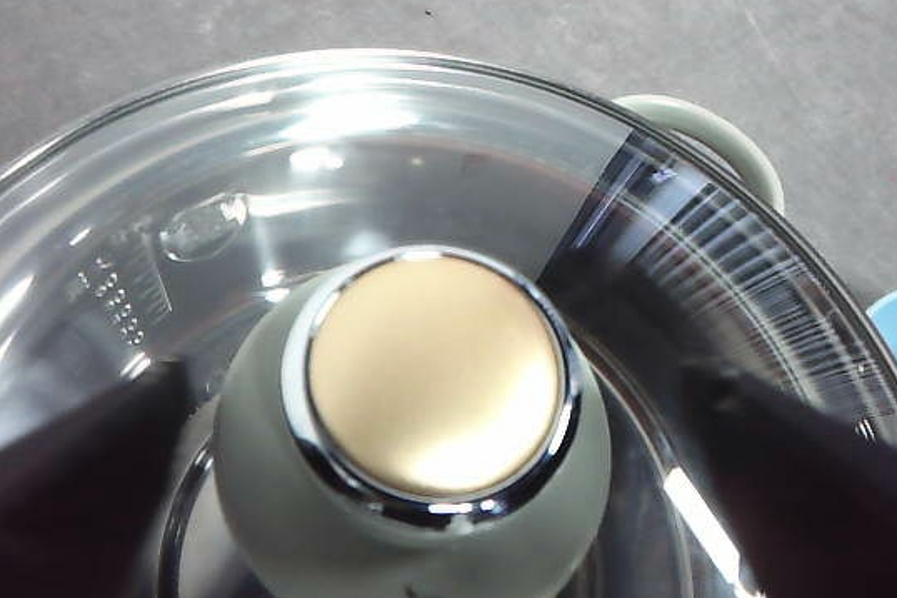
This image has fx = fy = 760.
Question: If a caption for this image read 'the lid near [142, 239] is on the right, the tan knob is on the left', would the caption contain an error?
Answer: Yes

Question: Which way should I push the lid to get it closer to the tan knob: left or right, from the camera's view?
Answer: Right

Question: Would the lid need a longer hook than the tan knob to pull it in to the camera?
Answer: Yes

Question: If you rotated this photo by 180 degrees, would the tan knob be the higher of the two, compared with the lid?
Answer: Yes

